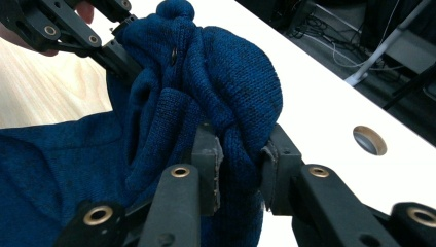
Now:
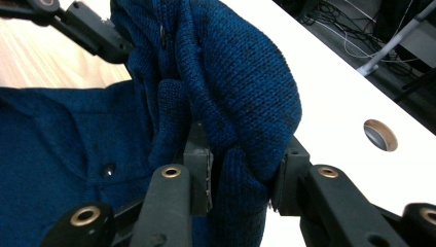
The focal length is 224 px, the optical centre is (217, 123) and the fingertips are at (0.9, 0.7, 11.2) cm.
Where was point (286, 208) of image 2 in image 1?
[278, 207]
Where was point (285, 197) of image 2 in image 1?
[277, 196]
